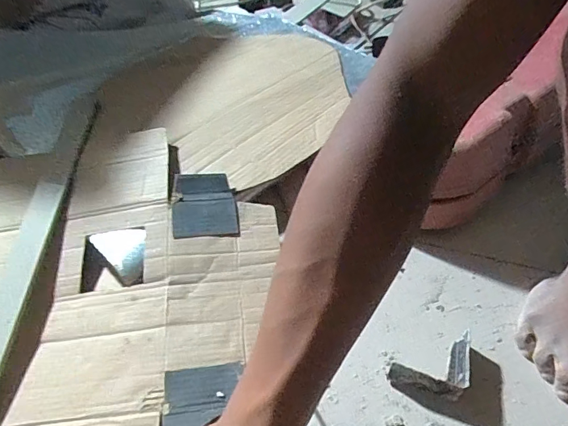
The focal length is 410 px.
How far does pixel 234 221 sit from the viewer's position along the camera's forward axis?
539mm

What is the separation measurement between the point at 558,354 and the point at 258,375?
0.34 metres

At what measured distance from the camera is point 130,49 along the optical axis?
80.7 cm

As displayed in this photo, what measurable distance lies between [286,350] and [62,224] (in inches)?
16.38

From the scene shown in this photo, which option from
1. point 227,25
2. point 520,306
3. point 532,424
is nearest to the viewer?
point 532,424

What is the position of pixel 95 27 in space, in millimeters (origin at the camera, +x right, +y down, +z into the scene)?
(-369, -363, 808)

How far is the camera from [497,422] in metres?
0.40

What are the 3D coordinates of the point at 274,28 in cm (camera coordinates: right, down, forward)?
(-2.1, -39.2, 87.5)

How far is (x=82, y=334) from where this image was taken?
0.46 meters

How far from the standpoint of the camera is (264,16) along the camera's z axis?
923 mm

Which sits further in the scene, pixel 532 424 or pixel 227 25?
pixel 227 25

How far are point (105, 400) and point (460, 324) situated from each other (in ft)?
1.28

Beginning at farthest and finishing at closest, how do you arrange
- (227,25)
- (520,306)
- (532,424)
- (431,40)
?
(227,25), (520,306), (532,424), (431,40)

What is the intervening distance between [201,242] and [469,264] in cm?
34.5

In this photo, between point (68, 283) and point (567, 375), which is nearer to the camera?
point (567, 375)

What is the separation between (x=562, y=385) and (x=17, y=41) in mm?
949

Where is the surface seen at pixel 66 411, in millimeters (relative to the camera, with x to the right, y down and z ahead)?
(-215, 196, 408)

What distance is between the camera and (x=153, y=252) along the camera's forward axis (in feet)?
1.67

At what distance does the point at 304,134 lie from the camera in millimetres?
643

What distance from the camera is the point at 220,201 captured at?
55.1 cm

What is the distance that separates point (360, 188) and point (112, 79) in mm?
798

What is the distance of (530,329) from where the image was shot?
0.44 metres

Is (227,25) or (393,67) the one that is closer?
(393,67)
